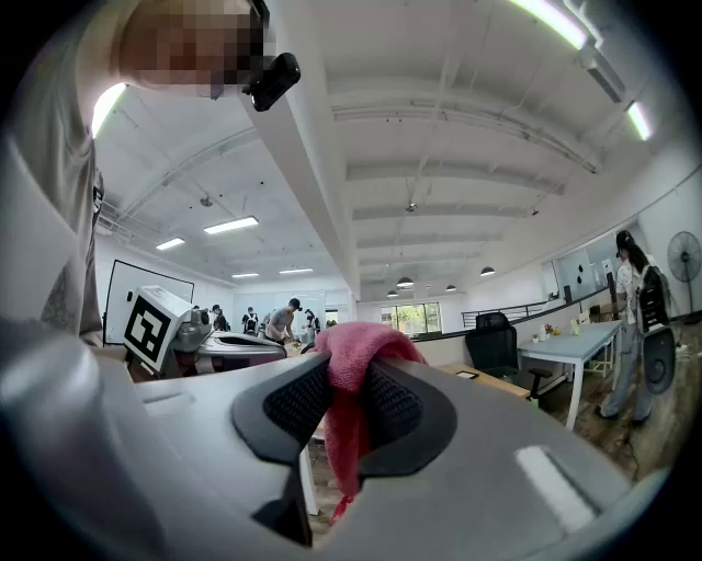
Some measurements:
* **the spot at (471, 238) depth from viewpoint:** 15.6 feet.
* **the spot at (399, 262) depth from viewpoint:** 19.4 feet.
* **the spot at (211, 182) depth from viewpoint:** 7.9 feet.
